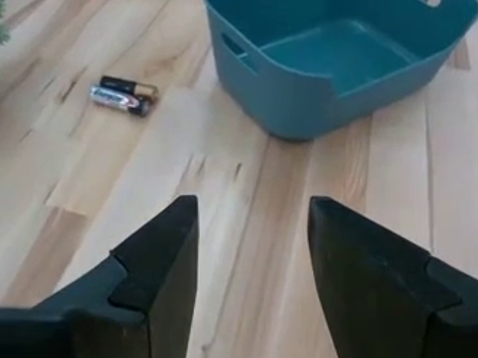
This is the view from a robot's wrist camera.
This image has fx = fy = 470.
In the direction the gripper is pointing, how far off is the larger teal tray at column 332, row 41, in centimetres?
36.8 centimetres.

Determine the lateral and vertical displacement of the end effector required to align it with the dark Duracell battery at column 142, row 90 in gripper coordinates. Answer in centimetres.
Left: 6.7 centimetres, then down: 3.9 centimetres.

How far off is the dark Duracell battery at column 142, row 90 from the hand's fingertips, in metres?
0.294 metres.

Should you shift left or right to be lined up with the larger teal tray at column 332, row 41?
Right.

